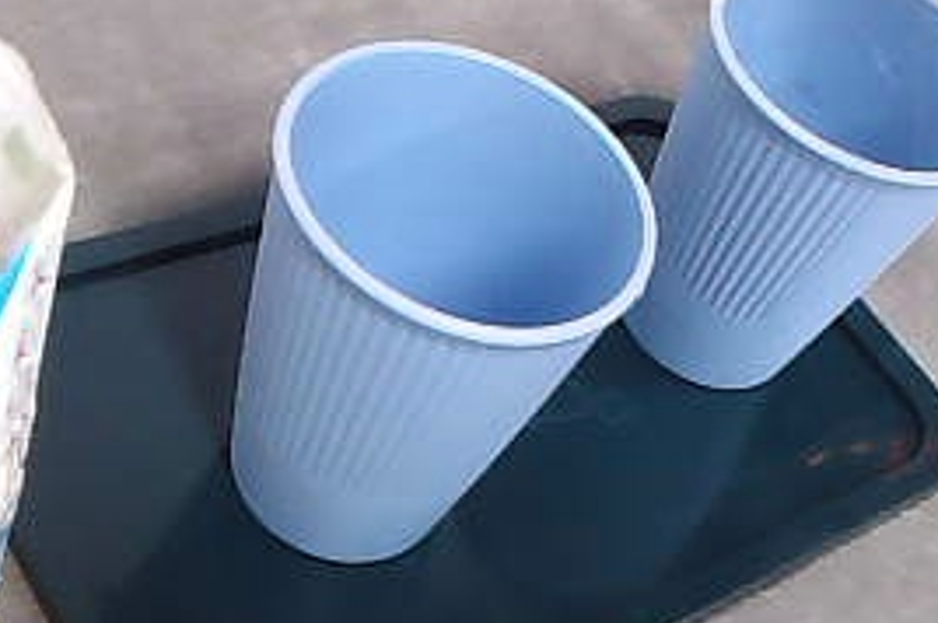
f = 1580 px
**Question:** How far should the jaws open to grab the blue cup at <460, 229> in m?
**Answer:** 0.074 m

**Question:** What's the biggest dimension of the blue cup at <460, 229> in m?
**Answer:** 0.118 m

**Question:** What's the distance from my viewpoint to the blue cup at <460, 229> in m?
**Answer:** 0.384 m

